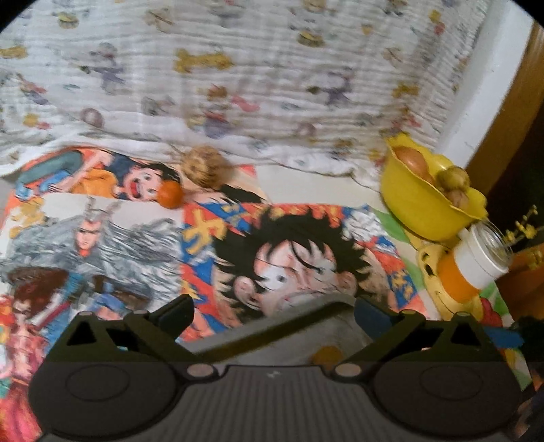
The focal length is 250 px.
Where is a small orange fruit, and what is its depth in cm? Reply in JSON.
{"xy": [170, 196], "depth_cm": 26.7}
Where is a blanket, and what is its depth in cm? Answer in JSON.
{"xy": [272, 68], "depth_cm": 26.9}
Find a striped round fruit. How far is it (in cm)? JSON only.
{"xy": [204, 167], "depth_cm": 28.9}
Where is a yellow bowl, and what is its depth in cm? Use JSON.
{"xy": [425, 210], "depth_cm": 31.3}
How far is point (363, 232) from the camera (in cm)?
33.3
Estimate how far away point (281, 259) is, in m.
0.270
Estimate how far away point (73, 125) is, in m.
0.251
